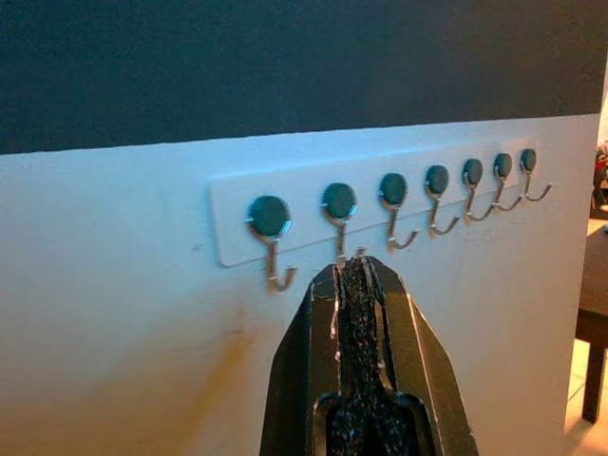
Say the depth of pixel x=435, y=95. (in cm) 21.5 centimeters.
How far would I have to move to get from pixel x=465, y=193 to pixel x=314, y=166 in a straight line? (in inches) 4.8 inches.
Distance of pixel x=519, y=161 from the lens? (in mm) 281 millimeters.
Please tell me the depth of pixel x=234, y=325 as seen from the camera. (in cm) 14.7 centimeters.
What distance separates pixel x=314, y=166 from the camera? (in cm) 16.6 centimeters.
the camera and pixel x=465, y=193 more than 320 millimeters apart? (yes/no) No.
